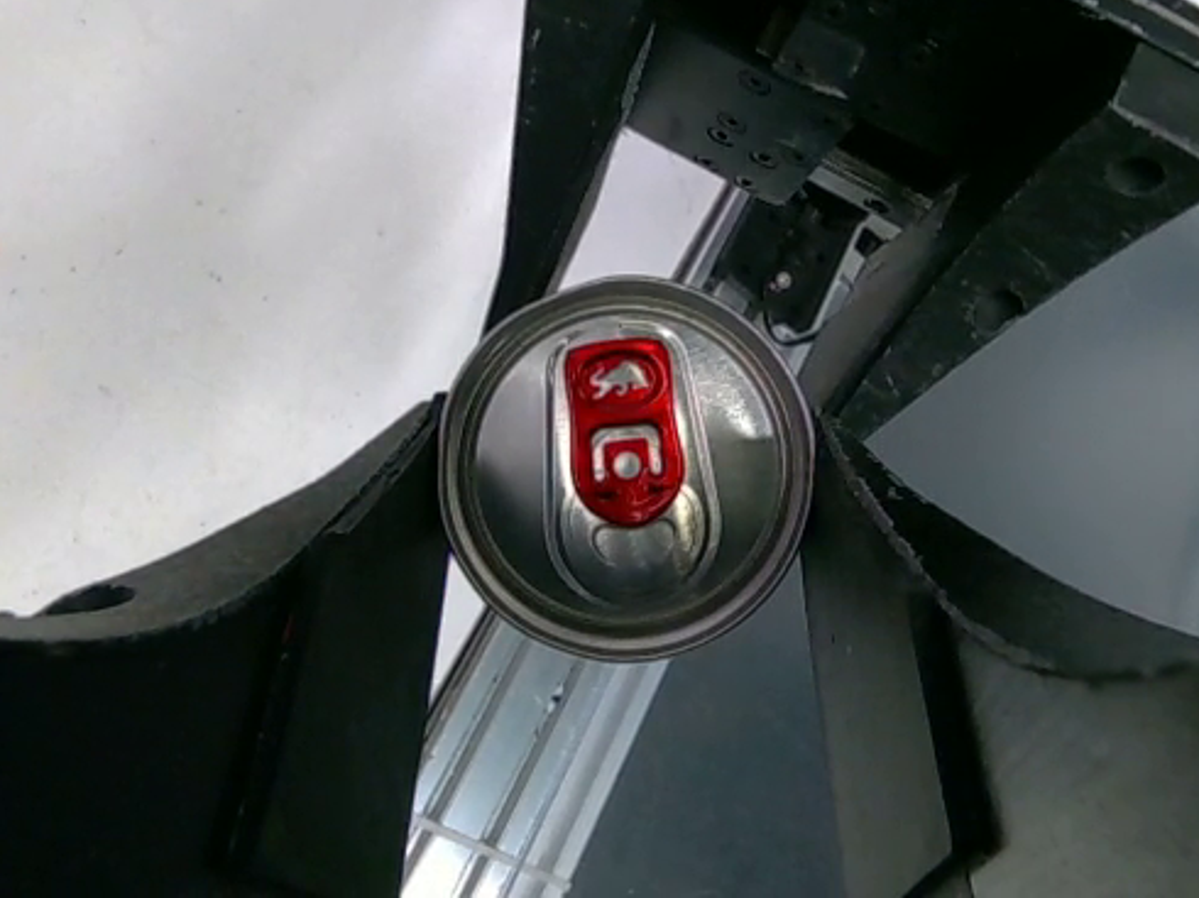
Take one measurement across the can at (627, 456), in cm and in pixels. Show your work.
Physical span ≈ 5.0 cm
Endpoints: (627, 280), (627, 659)
Span in the image = 659 - 280 = 379 px
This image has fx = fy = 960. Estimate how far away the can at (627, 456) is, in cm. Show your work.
Distance = focal length × physical span / span in the image = 960 × 5.0 / 379 = 12.7 cm
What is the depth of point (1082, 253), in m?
0.142
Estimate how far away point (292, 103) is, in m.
0.439
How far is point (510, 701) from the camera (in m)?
0.434
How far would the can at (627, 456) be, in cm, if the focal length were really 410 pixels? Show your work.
Distance = focal length × physical span / span in the image = 410 × 5.0 / 379 = 5.4 cm
